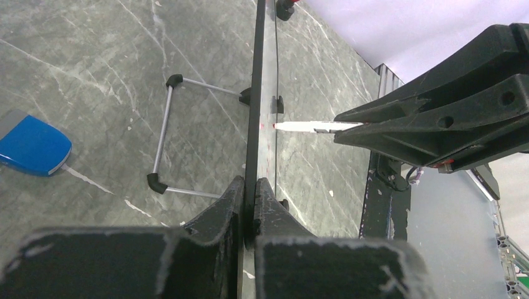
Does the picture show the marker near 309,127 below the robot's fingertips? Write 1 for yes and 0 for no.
0
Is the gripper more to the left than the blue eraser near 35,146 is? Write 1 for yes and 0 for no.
0
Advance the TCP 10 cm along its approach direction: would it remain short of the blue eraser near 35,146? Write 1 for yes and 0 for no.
0
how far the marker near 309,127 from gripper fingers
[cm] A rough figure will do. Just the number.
9
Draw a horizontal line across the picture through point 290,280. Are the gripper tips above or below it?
above
